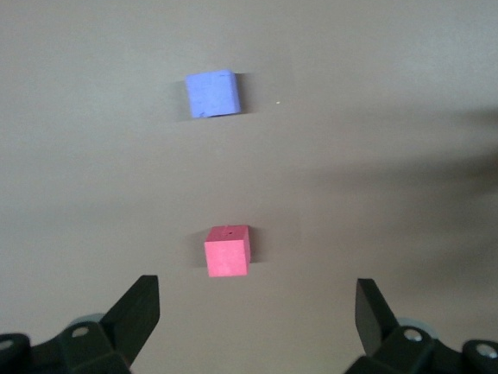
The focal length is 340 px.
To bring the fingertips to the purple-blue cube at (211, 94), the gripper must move 0.08 m left, 0.14 m up and 0.31 m forward.
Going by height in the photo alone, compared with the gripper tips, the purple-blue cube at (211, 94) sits higher.
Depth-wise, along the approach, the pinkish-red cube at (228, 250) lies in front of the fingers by 0.34 m.
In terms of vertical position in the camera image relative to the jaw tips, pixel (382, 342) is further down.
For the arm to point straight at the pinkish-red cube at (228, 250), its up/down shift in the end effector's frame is 0.09 m down.
